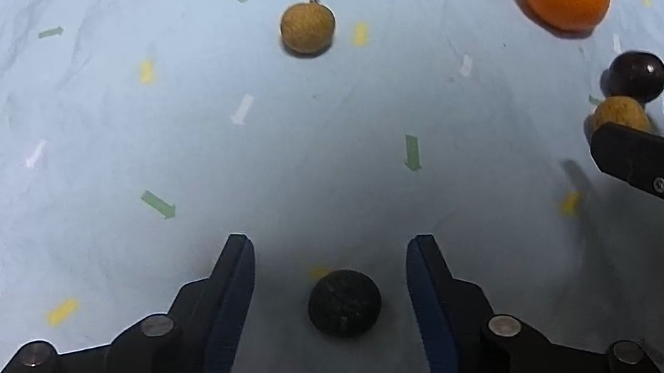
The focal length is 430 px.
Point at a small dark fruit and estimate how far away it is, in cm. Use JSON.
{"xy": [344, 302], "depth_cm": 11.7}
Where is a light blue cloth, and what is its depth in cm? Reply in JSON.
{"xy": [112, 95], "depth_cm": 16.8}
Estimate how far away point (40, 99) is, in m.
0.17
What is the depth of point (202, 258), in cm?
13.4
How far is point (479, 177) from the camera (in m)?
0.15
